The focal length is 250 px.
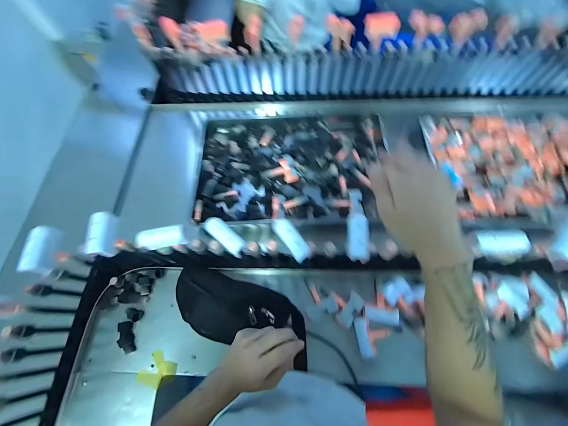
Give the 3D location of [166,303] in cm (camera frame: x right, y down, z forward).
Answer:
(-30.5, 23.4, 63.8)

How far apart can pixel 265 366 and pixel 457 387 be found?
24.3 centimetres

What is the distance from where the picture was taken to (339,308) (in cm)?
59.2

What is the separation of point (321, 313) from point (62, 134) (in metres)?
1.05

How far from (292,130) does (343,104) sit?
25.3 cm

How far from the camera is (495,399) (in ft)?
0.95

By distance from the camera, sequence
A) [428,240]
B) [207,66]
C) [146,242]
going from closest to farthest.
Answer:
1. [428,240]
2. [146,242]
3. [207,66]

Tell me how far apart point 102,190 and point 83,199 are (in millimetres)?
73

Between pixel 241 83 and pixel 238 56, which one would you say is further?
pixel 241 83

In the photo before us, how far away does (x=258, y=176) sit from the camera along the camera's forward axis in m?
0.76

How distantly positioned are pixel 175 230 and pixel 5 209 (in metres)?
0.64

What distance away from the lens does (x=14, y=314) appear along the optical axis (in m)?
0.44

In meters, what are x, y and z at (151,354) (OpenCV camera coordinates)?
(-0.314, 0.336, 0.586)

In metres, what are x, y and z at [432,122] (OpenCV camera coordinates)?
(0.481, -0.293, 0.800)

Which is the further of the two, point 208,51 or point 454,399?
point 208,51

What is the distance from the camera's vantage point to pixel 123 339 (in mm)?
583

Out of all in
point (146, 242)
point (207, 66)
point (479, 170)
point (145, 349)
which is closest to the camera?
point (146, 242)

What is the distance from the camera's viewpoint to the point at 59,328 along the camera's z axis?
21.67 inches

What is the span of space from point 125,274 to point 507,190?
41.81 inches

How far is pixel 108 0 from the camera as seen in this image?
3.288ft

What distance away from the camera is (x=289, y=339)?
0.38 meters

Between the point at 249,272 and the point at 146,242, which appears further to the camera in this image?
the point at 249,272

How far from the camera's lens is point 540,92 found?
83.2 centimetres
